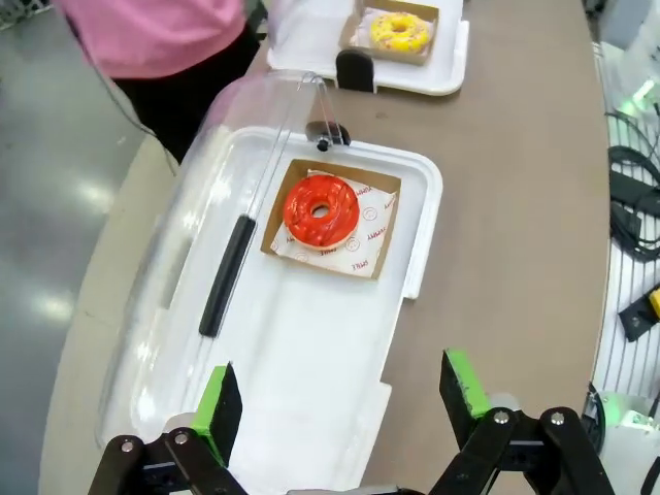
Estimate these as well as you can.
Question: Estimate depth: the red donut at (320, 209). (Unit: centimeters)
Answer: Roughly 45.4 centimeters from the viewpoint.

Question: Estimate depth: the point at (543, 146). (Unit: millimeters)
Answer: Around 460 millimeters.

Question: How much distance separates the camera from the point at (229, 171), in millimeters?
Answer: Estimated at 298 millimeters.

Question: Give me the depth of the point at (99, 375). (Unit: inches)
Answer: 55.4 inches from the camera.

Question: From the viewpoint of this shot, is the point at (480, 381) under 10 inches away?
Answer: No.

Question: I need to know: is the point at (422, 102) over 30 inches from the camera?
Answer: No.

